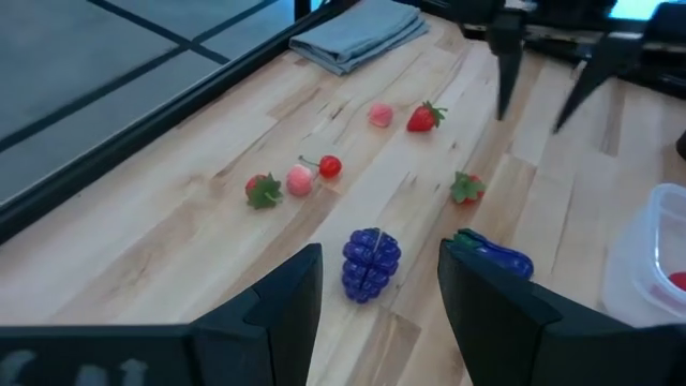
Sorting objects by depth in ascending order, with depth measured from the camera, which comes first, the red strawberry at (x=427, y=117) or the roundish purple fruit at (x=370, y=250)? the roundish purple fruit
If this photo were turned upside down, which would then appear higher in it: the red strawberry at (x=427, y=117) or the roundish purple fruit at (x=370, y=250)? the roundish purple fruit
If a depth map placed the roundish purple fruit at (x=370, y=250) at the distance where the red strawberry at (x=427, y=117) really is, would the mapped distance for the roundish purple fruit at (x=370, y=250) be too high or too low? too high
